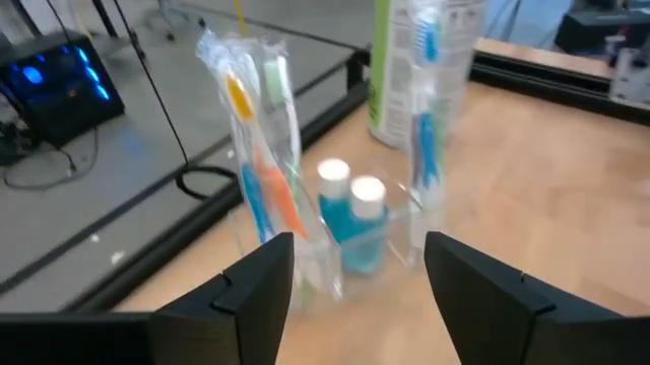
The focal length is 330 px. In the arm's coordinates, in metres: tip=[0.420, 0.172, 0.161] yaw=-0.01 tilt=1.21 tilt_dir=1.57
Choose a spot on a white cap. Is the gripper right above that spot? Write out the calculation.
White cap: at (369, 189)
Going straight down, the gripper lands: below the image
Offset right in the image ≈ 0.015 m
Offset up in the image ≈ 0.096 m
Image right, in the arm's axes = (cos(yaw), sin(yaw)) = (cos(-0.01), sin(-0.01)) = (1.000, -0.010)
Image up, in the arm's axes = (-sin(yaw), cos(yaw)) = (0.010, 1.000)
Move = offset right * image right + offset up * image up = 0.015 * (1.000, -0.010) + 0.096 * (0.010, 1.000) = (0.016, 0.096) m
New position = tip + move = (0.420, 0.172) + (0.016, 0.096) = (0.436, 0.268) m
Distance to move = sqrt(0.016^2 + 0.096^2) = 0.097 m
Lined up (within 0.02 m)? 0.097 >= 0.02, so no
